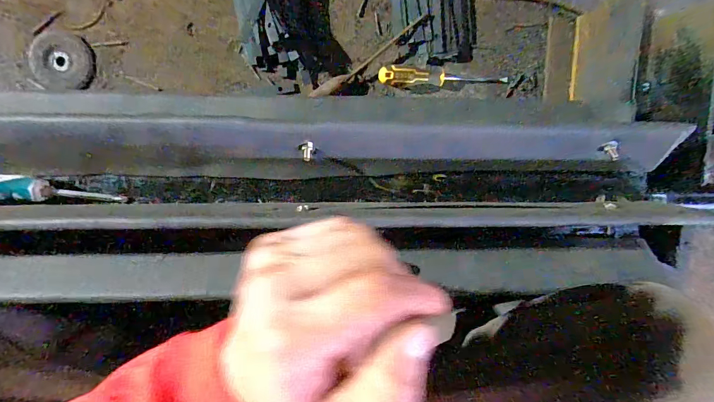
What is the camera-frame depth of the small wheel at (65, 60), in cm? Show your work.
Edge pixels: (27, 60), (95, 60)
Real span across the line of sight ≈ 10.8 cm
Apparent span = 95 - 27 = 68 px
Focal length ≈ 360 px
Depth = focal length · real span / apparent span = 360 · 10.8 / 68 = 57.2 cm
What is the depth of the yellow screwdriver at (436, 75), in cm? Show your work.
Edge pixels: (378, 72), (509, 83)
Real span across the line of sight ≈ 21.6 cm
Apparent span = √((509 - 378)² + (83 - 72)²) = 131 px
Depth = focal length · real span / apparent span = 360 · 21.6 / 131 = 59.4 cm
